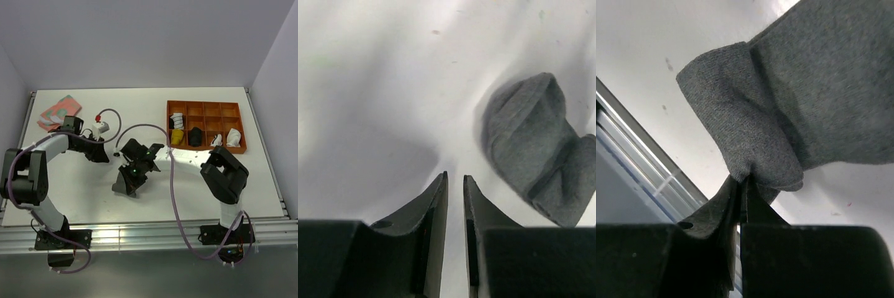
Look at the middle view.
Right now, the grey sock located at x=541, y=143 is 9.7 cm from the gripper tips.
